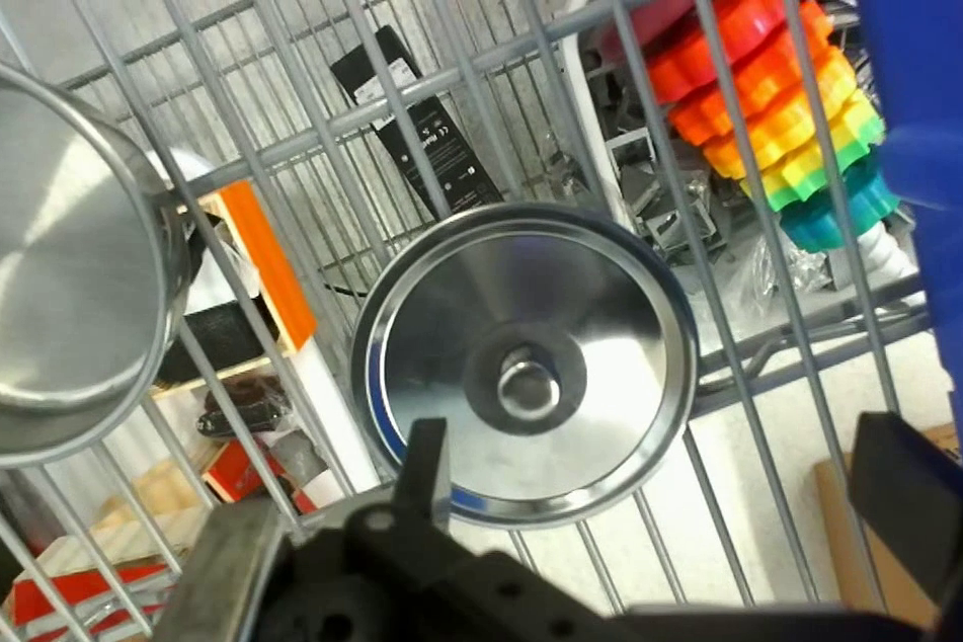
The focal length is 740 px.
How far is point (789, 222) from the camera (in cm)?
59.1
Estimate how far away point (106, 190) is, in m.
0.187
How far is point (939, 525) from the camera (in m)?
0.126
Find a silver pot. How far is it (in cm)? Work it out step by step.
Location: (31, 254)
Edges: (30, 78), (30, 463)
Size in the image = 463 - 78 = 385 px
Real size ≈ 9.3 cm
Distance = focal length * real size / size in the image = 740 * 9.3 / 385 = 17.9 cm
